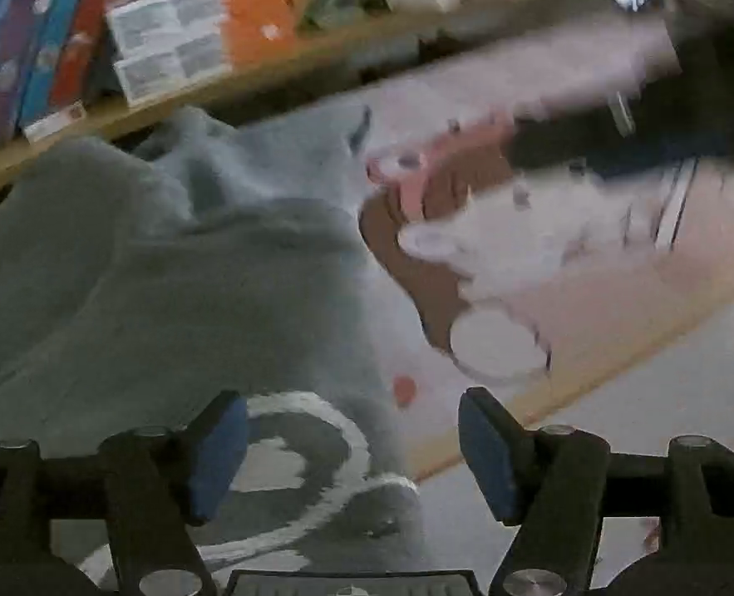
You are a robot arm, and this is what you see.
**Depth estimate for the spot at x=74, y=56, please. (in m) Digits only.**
0.449

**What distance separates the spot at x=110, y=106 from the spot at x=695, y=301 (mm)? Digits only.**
440

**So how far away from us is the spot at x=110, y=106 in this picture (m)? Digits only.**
0.455

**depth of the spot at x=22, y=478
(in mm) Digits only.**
75

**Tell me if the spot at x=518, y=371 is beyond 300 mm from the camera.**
no

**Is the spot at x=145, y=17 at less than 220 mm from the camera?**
no

